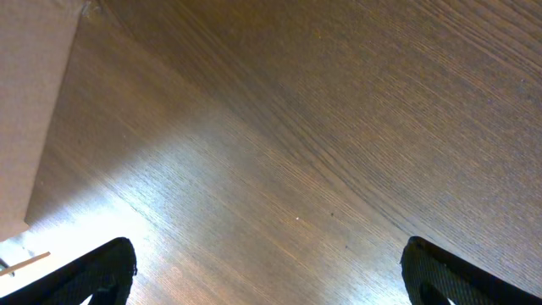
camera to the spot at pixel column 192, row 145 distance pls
About 32.1 centimetres.

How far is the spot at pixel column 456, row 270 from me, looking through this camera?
About 6.9 centimetres.

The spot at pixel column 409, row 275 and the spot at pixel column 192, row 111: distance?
About 27.1 centimetres.

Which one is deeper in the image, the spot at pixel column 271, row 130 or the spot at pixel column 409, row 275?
The spot at pixel column 271, row 130.

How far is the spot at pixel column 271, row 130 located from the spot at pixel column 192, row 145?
About 9.9 centimetres.

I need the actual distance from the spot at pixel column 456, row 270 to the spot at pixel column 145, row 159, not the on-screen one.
About 34.9 centimetres.

